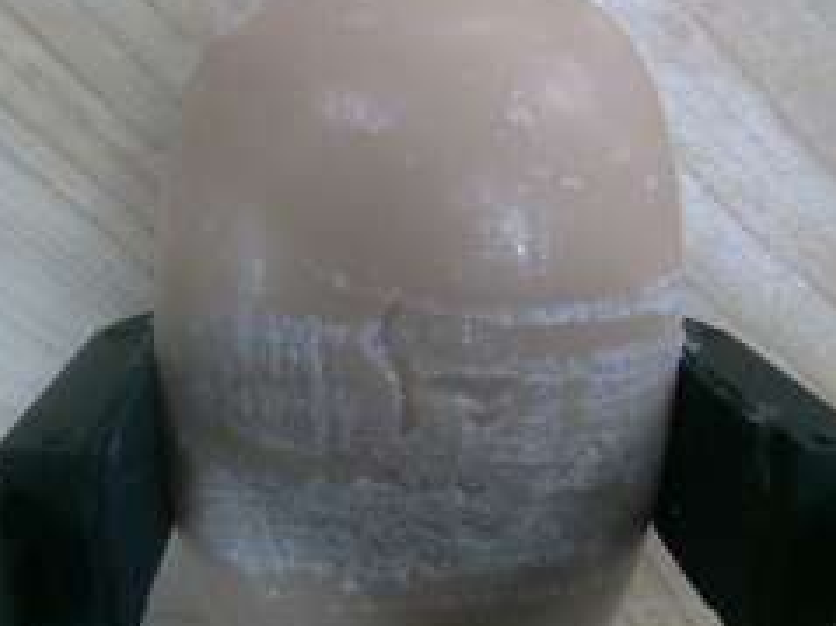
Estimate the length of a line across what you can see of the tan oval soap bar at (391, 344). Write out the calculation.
Real size ≈ 5.2 cm
Endpoints: (155, 344), (680, 344)
Size in the image = 680 - 155 = 525 px
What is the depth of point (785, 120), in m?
0.09
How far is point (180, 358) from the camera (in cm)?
7.3
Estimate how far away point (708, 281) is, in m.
0.10
